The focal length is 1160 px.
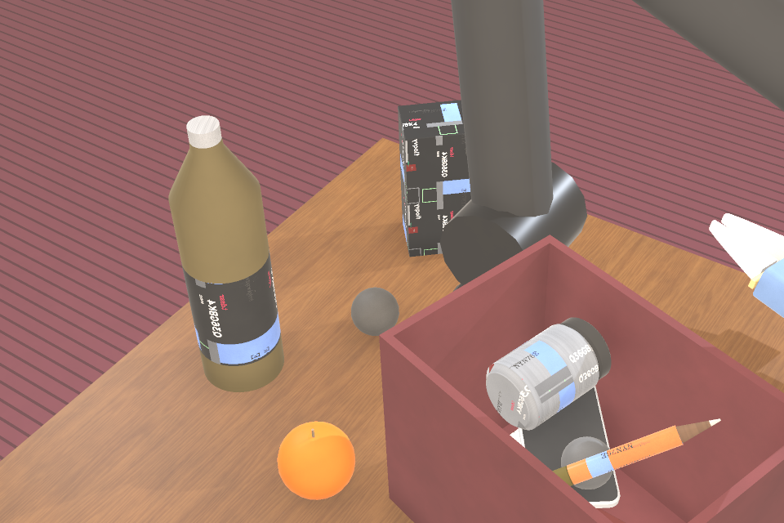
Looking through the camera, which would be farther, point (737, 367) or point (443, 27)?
point (443, 27)

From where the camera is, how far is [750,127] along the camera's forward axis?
3.014m

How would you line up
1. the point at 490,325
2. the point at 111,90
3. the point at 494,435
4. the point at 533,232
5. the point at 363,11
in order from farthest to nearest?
the point at 363,11 → the point at 111,90 → the point at 533,232 → the point at 490,325 → the point at 494,435

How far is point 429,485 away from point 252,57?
2507 millimetres

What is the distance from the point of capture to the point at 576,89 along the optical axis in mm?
3178

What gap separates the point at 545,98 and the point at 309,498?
43.6cm

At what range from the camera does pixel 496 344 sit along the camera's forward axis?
1.089 meters

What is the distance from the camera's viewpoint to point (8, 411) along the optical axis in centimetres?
236.0

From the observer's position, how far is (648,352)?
1.013 meters

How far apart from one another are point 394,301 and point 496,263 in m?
0.160

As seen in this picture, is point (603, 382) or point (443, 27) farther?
point (443, 27)

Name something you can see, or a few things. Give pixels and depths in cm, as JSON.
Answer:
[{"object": "box", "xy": [431, 172], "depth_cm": 130.9}, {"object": "marker", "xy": [630, 452], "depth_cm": 90.9}]

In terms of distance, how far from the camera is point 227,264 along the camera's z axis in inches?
43.96

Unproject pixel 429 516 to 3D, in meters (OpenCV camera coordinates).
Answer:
(0.034, 0.233, 1.063)

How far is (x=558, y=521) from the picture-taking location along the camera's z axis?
2.859 ft

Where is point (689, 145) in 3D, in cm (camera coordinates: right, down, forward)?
(75.8, -29.4, 296.1)

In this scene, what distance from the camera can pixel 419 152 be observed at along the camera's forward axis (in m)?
1.290

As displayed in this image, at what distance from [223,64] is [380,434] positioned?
2339mm
